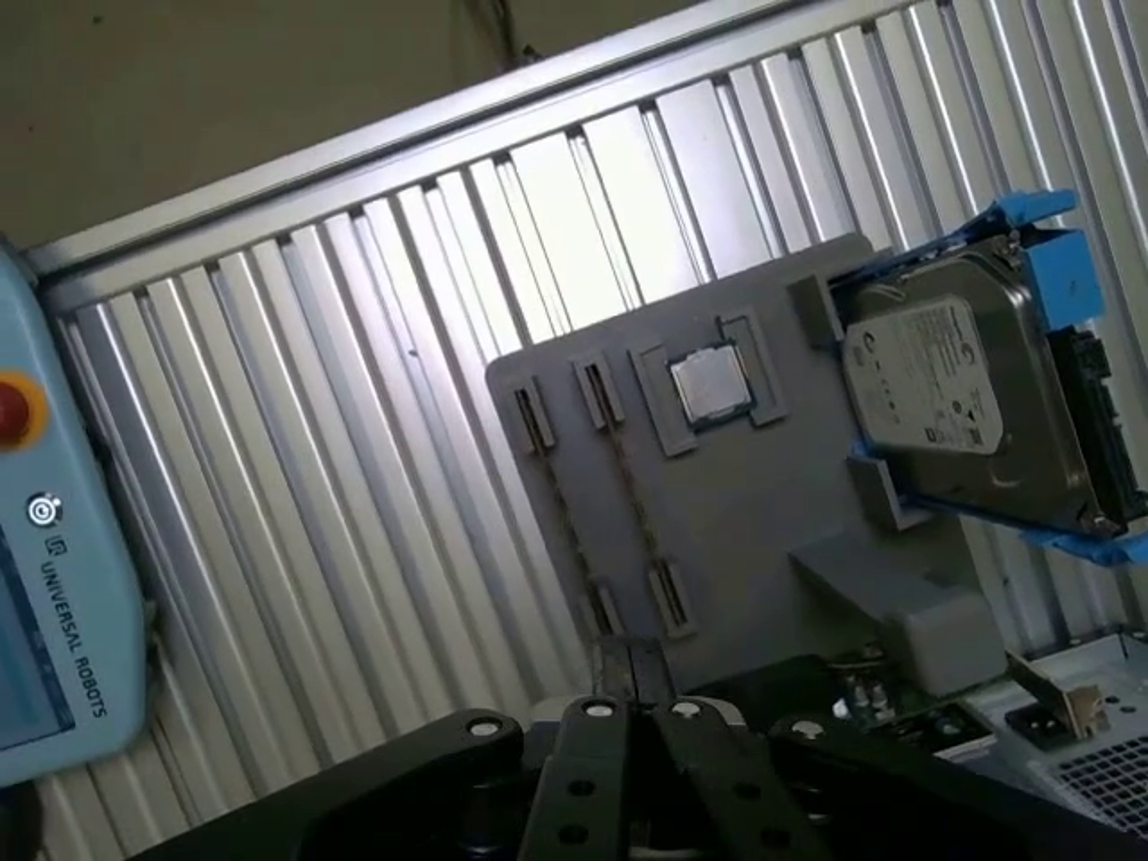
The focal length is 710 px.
Question: Scrolling through this picture from its lower end, which of the small square processor located at [713, 381] or the pale blue teach pendant located at [54, 574] do you come across first?
Answer: the pale blue teach pendant

Question: Which side of the pale blue teach pendant located at [54, 574], left or right from the camera's view, is farther from the small square processor located at [713, 381] for a hand to reach in?
Answer: left

Question: If you covered the right half of this photo with your hand, would most of the pale blue teach pendant located at [54, 574] still be visible?
Answer: yes

Question: After turning the picture upside down, would the pale blue teach pendant located at [54, 574] end up nearer the top edge than the small square processor located at [713, 381]?
Answer: yes

